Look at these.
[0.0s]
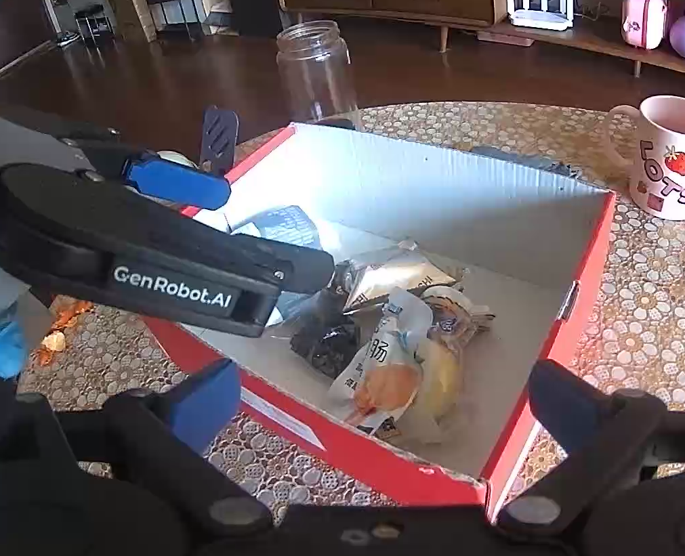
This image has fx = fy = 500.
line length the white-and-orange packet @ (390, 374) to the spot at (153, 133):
1950 millimeters
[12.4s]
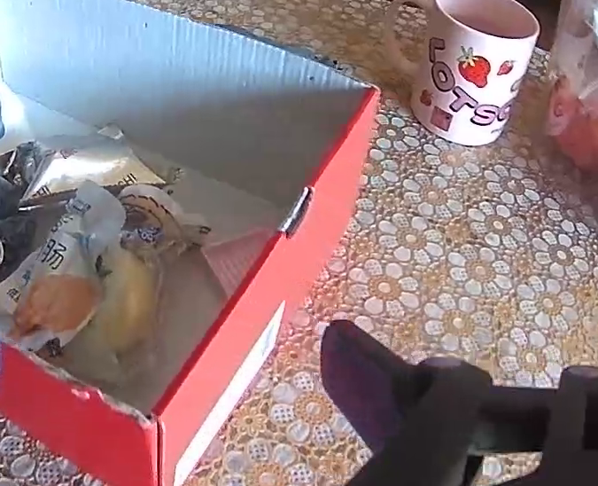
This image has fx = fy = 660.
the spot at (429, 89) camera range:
465 millimeters
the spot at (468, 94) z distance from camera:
446 millimeters
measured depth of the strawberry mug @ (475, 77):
435 millimeters
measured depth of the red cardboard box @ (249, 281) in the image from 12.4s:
235 millimeters
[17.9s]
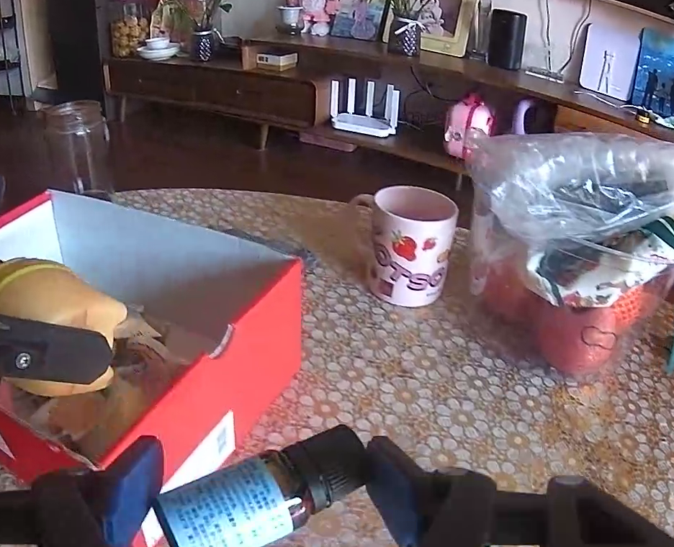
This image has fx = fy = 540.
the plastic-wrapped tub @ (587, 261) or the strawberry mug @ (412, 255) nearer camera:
the plastic-wrapped tub
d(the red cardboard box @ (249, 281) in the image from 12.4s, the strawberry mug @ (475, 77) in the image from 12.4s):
275 millimeters
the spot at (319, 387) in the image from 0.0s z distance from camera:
355 millimeters
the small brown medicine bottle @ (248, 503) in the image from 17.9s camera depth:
113 millimeters
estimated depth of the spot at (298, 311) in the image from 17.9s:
388 millimeters
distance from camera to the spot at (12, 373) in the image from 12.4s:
224 millimeters
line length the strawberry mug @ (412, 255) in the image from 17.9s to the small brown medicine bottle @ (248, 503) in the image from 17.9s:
388 millimeters
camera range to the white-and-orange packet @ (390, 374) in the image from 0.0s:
294 millimeters
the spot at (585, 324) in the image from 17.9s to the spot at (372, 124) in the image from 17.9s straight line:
1623 millimeters
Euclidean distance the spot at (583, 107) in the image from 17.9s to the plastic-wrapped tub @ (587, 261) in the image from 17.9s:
1257 millimeters
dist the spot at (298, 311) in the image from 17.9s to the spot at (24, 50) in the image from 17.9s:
2947 millimeters
